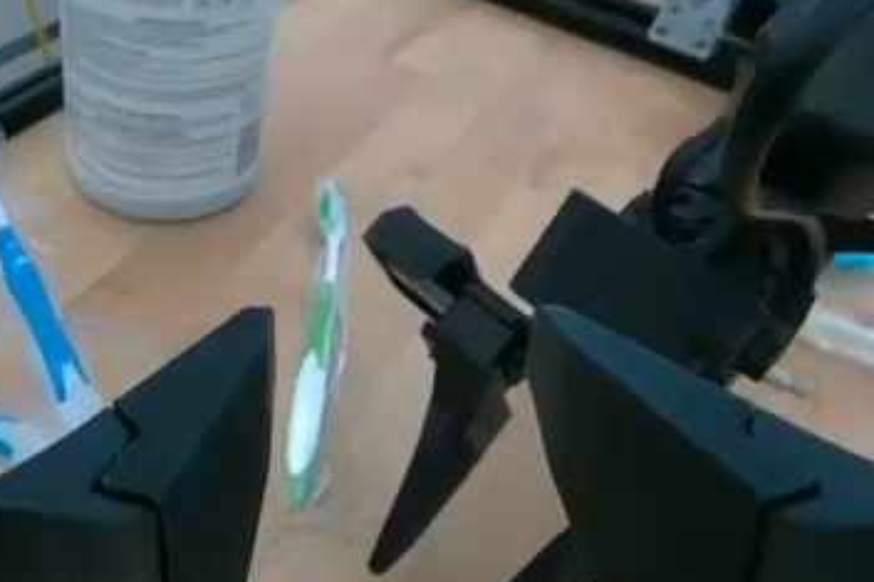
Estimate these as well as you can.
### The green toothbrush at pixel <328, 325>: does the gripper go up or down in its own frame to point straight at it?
Move the gripper down.

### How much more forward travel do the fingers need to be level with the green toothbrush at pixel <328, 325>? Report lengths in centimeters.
23.2 cm from the fingertips.

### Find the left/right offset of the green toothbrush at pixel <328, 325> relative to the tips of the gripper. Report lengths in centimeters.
Should be 1.0 cm to the left.

